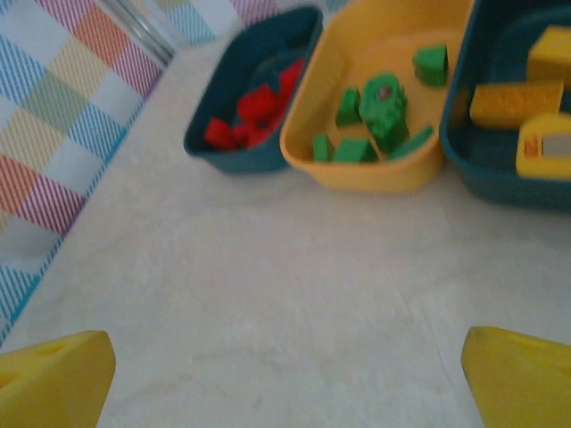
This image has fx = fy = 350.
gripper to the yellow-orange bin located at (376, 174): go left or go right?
right
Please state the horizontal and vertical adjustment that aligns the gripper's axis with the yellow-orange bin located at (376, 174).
right 3.1 in / down 1.1 in
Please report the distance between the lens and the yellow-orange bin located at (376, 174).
11.8 in
